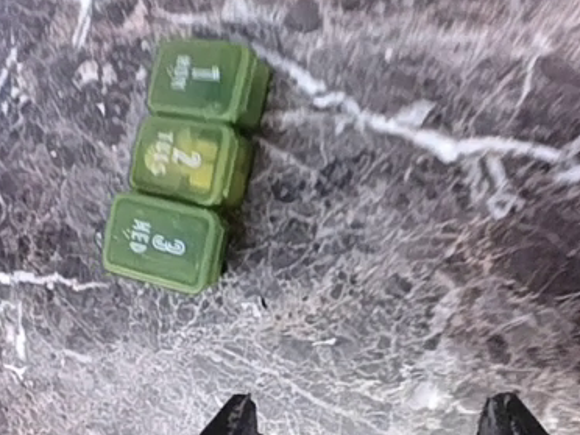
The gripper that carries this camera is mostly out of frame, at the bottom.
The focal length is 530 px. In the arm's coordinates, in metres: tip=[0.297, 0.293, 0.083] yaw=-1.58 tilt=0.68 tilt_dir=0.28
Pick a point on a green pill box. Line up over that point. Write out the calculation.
Green pill box: at (164, 242)
Going straight down, the gripper lands at: (427, 353)
Offset right in the image ~ -0.081 m
Offset up in the image ~ 0.035 m
Image right, in the arm's axes = (cos(yaw), sin(yaw)) = (cos(-1.58), sin(-1.58)) = (-0.009, -1.000)
Image up, in the arm's axes = (-sin(yaw), cos(yaw)) = (1.000, -0.009)
Move = offset right * image right + offset up * image up = -0.081 * (-0.009, -1.000) + 0.035 * (1.000, -0.009) = (0.036, 0.081) m
Target = tip + move = (0.297, 0.293) + (0.036, 0.081) = (0.333, 0.374) m
Distance to move = sqrt(0.036**2 + 0.081**2) = 0.089 m
Lined up to begin with (within 0.02 m)? 0.089 >= 0.02, so no
